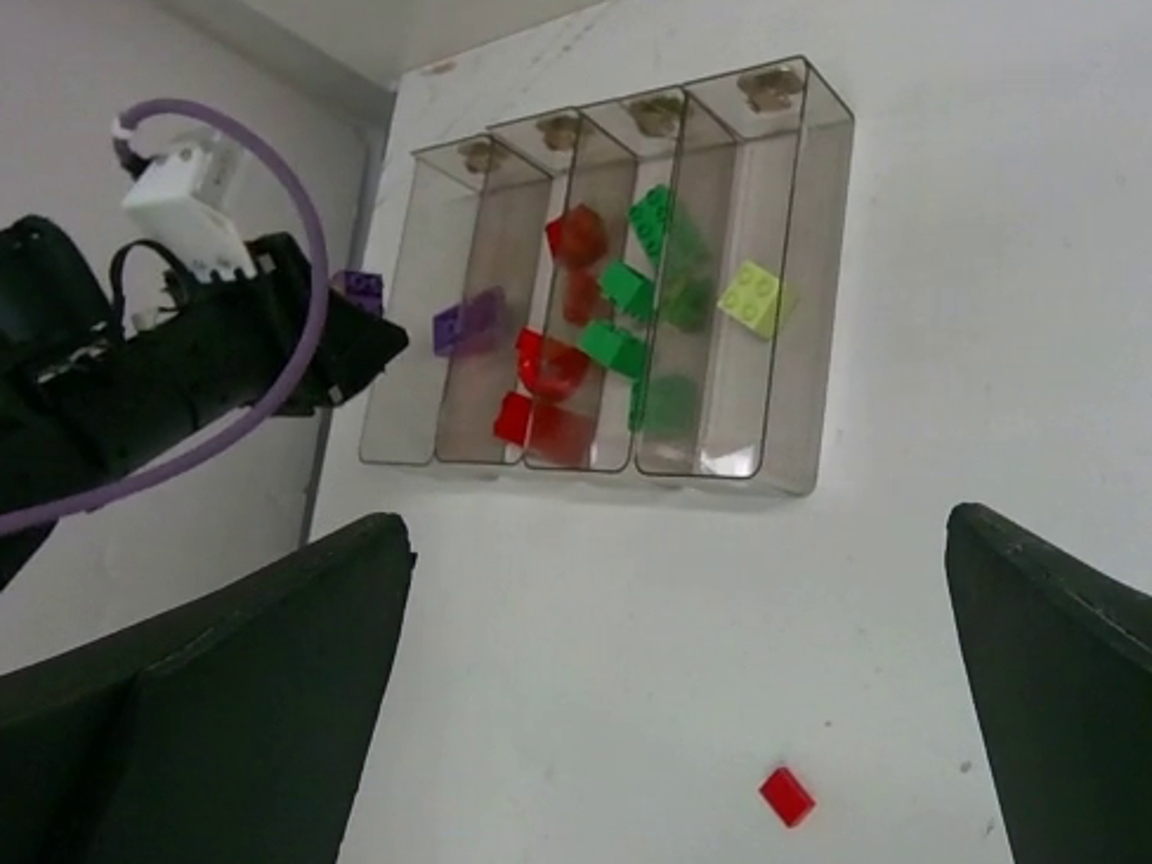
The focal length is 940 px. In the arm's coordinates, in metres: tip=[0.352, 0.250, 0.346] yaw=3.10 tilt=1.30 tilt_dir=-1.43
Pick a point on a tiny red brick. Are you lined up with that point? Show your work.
Tiny red brick: pixel (784, 792)
Spot straight below the gripper: (1112, 674)
Offset right in the picture ~ -0.159 m
Offset up in the picture ~ -0.046 m
Picture right, in the arm's axes = (cos(yaw), sin(yaw)) = (cos(3.10), sin(3.10)) = (-0.999, 0.042)
Picture up, in the arm's axes = (-sin(yaw), cos(yaw)) = (-0.042, -0.999)
Move = offset right * picture right + offset up * picture up = -0.159 * (-0.999, 0.042) + (-0.046) * (-0.042, -0.999) = (0.161, 0.039) m
New position = tip + move = (0.352, 0.250) + (0.161, 0.039) = (0.513, 0.289) m
Distance to move = sqrt(0.161**2 + 0.039**2) = 0.166 m
Lined up (within 0.02 m)? 0.166 >= 0.02, so no
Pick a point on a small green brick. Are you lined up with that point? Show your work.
Small green brick: pixel (605, 343)
Spot straight below the gripper: (1112, 674)
Offset right in the picture ~ -0.246 m
Offset up in the picture ~ 0.204 m
Picture right, in the arm's axes = (cos(yaw), sin(yaw)) = (cos(3.10), sin(3.10)) = (-0.999, 0.042)
Picture up, in the arm's axes = (-sin(yaw), cos(yaw)) = (-0.042, -0.999)
Move = offset right * picture right + offset up * picture up = -0.246 * (-0.999, 0.042) + 0.204 * (-0.042, -0.999) = (0.237, -0.214) m
New position = tip + move = (0.352, 0.250) + (0.237, -0.214) = (0.589, 0.036) m
Distance to move = sqrt(0.237**2 + (-0.214)**2) = 0.319 m
Lined up (within 0.02 m)? 0.319 >= 0.02, so no
